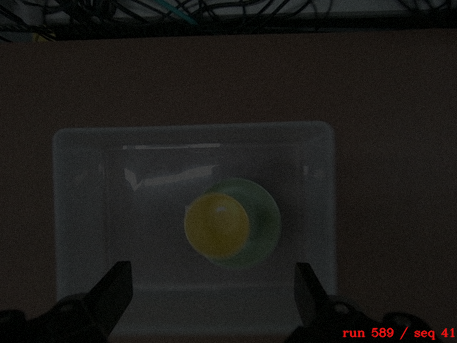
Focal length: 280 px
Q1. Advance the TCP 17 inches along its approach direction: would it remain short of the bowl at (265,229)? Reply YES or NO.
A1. NO

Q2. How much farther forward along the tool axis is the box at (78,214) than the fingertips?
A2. 7.5 inches

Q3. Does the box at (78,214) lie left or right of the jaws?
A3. Left

